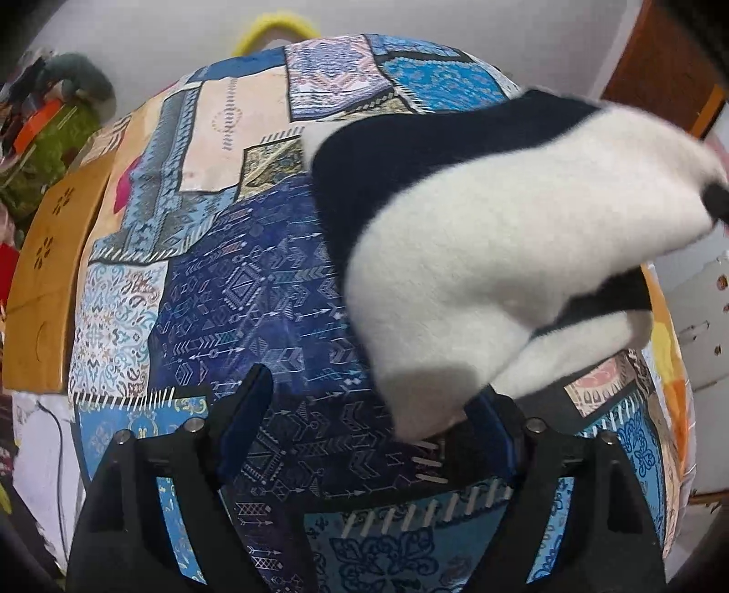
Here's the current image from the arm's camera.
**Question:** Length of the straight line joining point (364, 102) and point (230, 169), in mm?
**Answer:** Taking depth into account, point (364, 102) and point (230, 169) are 219 mm apart.

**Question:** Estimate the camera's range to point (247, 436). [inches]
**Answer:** In this image, the depth of point (247, 436) is roughly 3.1 in.

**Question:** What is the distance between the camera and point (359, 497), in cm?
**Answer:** Point (359, 497) sits 11.2 cm from the camera.

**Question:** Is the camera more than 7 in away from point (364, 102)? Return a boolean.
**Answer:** true

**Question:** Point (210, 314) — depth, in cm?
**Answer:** Along the camera's viewing axis, point (210, 314) is 17.0 cm out.

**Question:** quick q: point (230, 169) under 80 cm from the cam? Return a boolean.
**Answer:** true

